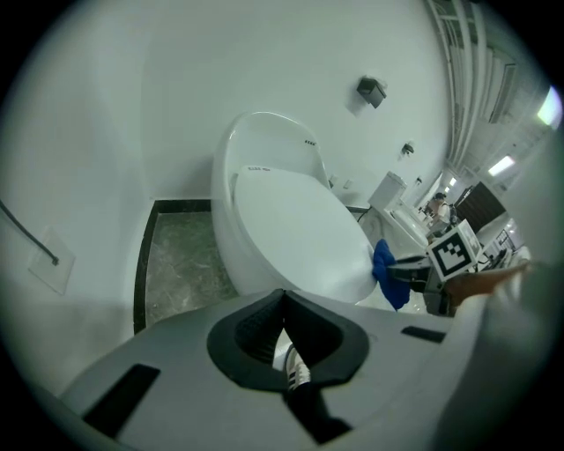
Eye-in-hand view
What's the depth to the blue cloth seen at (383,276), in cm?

It's 23.9cm away.

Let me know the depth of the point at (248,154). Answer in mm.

Looks like 359mm.

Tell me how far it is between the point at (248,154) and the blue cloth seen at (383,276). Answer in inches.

Somewhere around 18.5in.

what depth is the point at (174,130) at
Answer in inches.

About 16.3in from the camera.

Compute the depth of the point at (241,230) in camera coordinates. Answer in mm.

The depth is 232mm.

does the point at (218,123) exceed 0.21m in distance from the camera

yes

